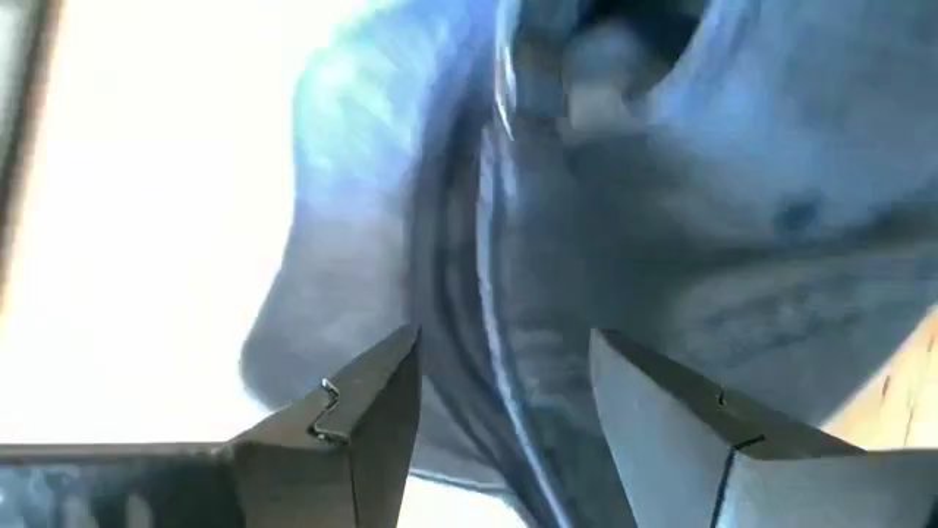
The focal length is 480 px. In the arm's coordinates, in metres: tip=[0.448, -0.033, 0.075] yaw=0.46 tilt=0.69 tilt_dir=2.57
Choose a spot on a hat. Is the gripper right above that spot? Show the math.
Hat: pixel (504, 360)
Going straight down, the gripper lands at: (574, 361)
Gap right in the picture: about -0.026 m
Gap up in the picture: about 0.002 m
Picture right, in the arm's axes = (cos(yaw), sin(yaw)) = (cos(0.46), sin(0.46)) = (0.896, 0.444)
Picture up, in the arm's axes = (-sin(yaw), cos(yaw)) = (-0.444, 0.896)
Move = gap right * picture right + gap up * picture up = -0.026 * (0.896, 0.444) + 0.002 * (-0.444, 0.896) = (-0.024, -0.010) m
Target = tip + move = (0.448, -0.033) + (-0.024, -0.010) = (0.424, -0.043) m
Length of the move = sqrt((-0.024)^2 + (-0.010)^2) = 0.026 m
Lined up (within 0.02 m)? 0.026 >= 0.02, so no
